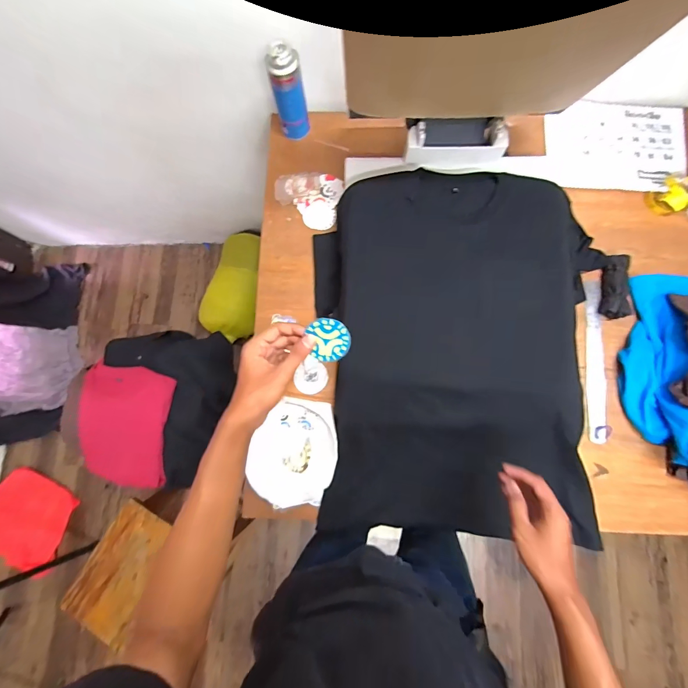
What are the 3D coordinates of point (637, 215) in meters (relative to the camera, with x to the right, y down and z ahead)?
(0.613, -0.268, 0.712)

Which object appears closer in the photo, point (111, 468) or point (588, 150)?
point (588, 150)

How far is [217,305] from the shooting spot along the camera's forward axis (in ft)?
4.487

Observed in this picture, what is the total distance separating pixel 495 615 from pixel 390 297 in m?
1.424

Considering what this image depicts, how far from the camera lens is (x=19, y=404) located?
1.430 m

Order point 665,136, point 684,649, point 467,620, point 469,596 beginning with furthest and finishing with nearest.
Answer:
point 684,649, point 665,136, point 469,596, point 467,620

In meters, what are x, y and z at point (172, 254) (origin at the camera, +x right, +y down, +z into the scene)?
(-0.839, -0.436, 1.662)

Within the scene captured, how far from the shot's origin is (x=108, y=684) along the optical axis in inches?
10.19

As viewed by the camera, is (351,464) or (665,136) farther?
(665,136)

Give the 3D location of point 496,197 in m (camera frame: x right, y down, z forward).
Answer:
(0.285, -0.273, 0.635)

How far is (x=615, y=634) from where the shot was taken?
4.226 ft

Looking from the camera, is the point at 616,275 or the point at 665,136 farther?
the point at 665,136

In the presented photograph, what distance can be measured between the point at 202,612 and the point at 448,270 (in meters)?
0.617

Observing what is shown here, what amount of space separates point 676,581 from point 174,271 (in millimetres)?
2480

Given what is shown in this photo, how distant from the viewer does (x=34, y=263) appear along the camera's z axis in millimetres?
1741

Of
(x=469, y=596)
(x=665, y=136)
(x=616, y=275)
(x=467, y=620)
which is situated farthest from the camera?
(x=665, y=136)

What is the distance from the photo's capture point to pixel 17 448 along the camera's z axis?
1.477 m

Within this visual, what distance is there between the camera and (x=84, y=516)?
1.411 metres

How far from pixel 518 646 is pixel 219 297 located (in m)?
1.749

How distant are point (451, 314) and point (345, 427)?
29.5 centimetres

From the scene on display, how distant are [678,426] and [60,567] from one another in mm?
2029

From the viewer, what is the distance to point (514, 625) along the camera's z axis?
4.208ft

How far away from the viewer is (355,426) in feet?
2.115
